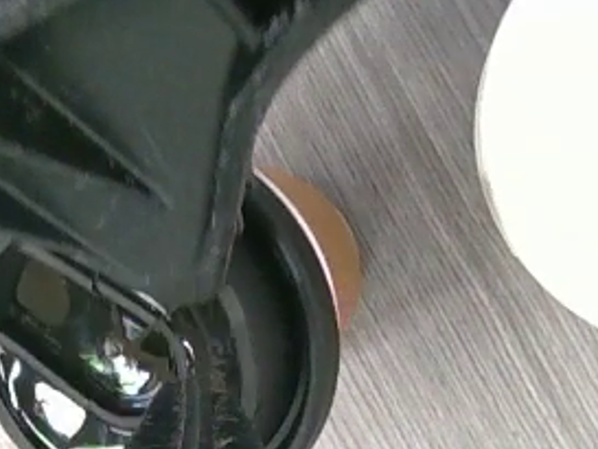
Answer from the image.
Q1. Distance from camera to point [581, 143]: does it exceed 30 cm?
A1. No.

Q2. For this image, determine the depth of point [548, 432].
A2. 27.0 cm.

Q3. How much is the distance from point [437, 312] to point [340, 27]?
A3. 9.4 cm.

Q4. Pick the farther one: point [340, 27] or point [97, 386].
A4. Point [340, 27].

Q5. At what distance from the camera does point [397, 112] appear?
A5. 27.5 cm.

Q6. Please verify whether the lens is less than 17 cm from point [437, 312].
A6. No.

